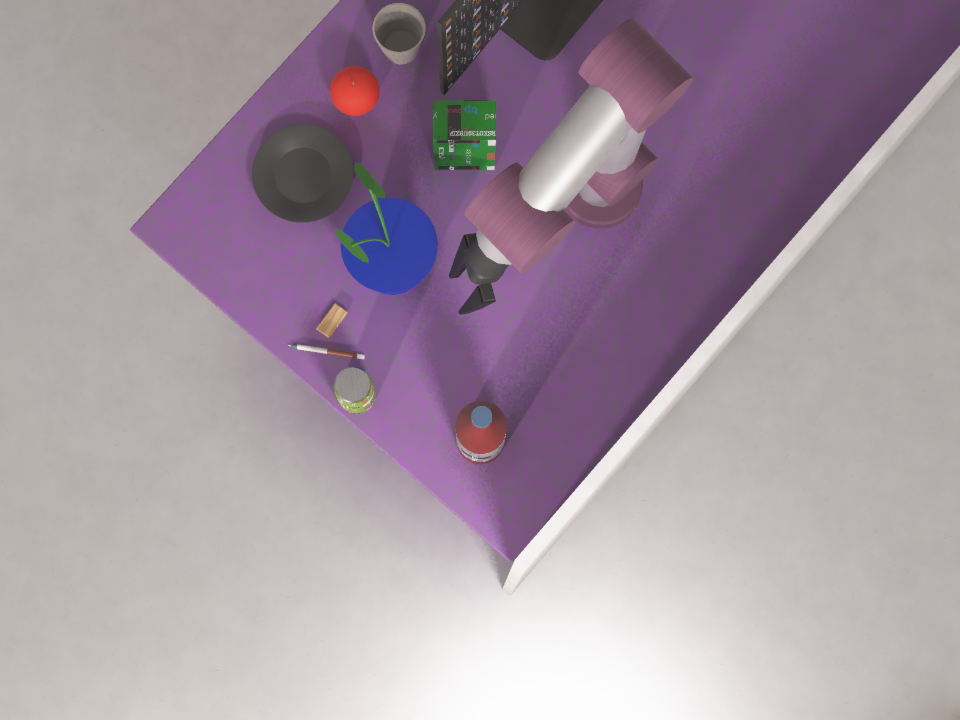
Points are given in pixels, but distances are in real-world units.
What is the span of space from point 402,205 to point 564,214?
1.442 ft

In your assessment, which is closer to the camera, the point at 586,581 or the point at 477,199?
the point at 477,199

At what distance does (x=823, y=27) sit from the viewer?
3231 millimetres

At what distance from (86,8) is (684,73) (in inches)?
71.71

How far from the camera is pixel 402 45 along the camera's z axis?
126.67 inches

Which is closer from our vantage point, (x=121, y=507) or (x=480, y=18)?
(x=480, y=18)

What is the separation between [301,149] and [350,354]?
345mm

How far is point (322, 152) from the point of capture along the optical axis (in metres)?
3.188

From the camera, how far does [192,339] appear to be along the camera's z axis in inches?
154.28

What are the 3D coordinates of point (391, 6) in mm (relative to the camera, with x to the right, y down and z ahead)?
(-140, -560, 3134)

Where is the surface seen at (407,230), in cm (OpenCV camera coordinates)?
(-11.1, -19.9, 303.7)

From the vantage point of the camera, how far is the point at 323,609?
3.838 meters

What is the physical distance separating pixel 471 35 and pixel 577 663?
1.385 metres

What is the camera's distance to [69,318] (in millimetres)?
3924

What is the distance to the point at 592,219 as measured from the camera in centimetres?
314.3

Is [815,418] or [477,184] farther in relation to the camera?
[815,418]

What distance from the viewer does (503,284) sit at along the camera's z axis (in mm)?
3161
